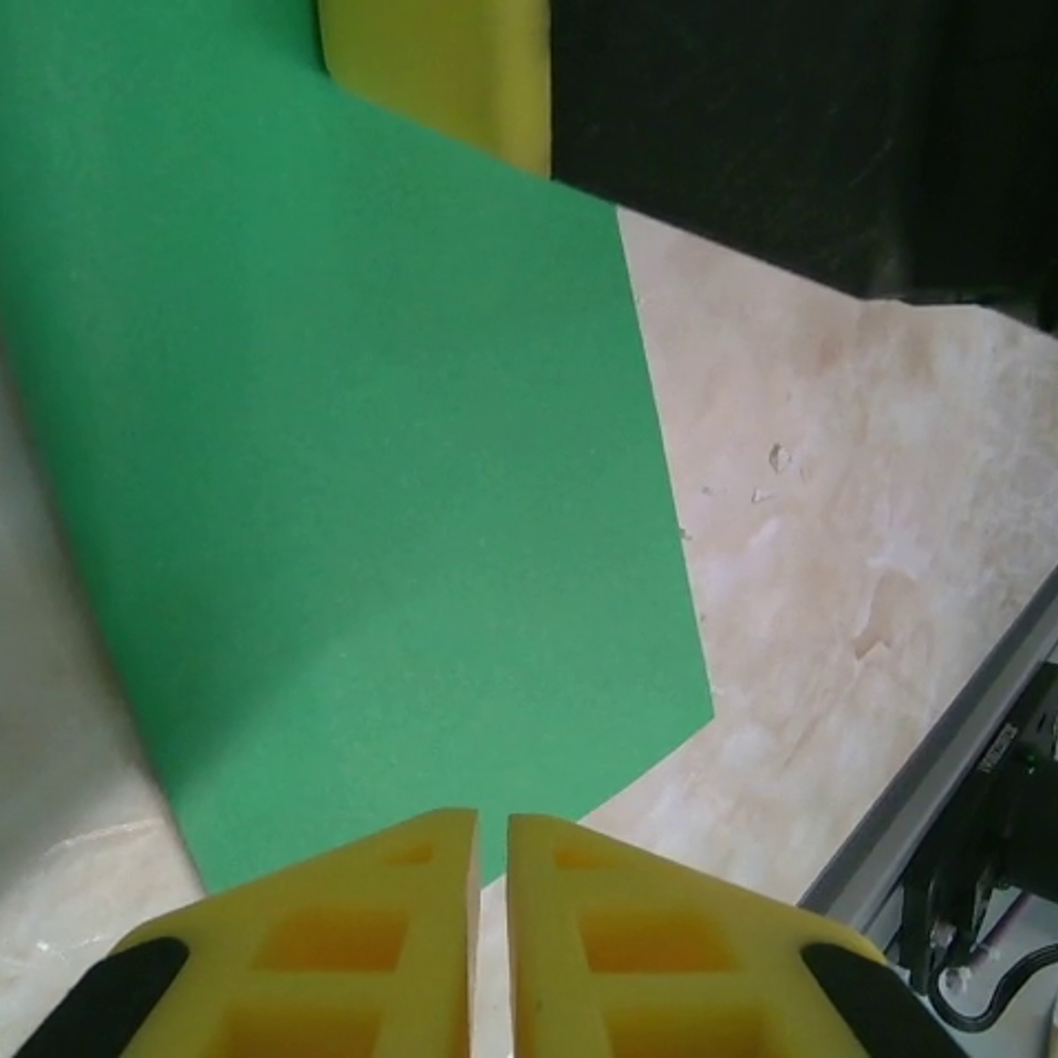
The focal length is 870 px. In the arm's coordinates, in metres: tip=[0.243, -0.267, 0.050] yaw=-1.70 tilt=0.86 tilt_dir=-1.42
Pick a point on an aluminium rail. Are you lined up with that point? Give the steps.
Aluminium rail: at (966, 750)
Going straight down, the gripper lands at: (295, 744)
Gap right in the picture ≈ 0.330 m
Gap up in the picture ≈ -0.123 m
Picture right, in the arm's axes = (cos(yaw), sin(yaw)) = (cos(-1.70), sin(-1.70)) = (-0.129, -0.992)
Picture up, in the arm's axes = (-sin(yaw), cos(yaw)) = (0.992, -0.129)
Move = gap right × picture right + gap up × picture up = 0.330 × (-0.129, -0.992) + (-0.123) × (0.992, -0.129) = (-0.165, -0.311) m
Target = tip + move = (0.243, -0.267) + (-0.165, -0.311) = (0.078, -0.578) m
Distance to move = √((-0.165)² + (-0.311)²) = 0.352 m
Lined up (within 0.02 m)? 0.352 ≥ 0.02, so no
